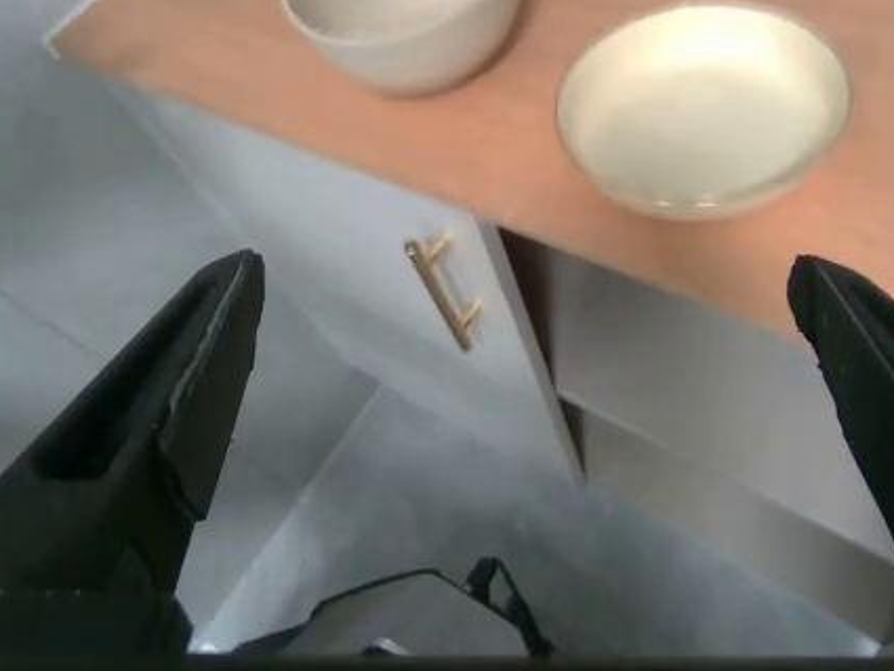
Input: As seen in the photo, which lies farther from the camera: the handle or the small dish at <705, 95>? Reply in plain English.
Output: It would be the handle.
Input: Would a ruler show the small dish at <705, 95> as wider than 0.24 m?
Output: No
